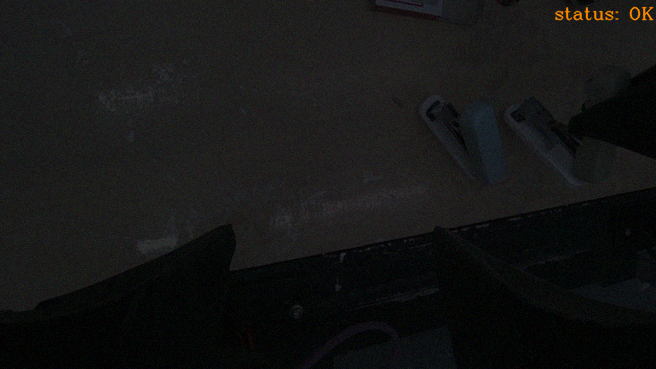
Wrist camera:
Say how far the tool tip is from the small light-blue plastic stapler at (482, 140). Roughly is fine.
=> 21 centimeters
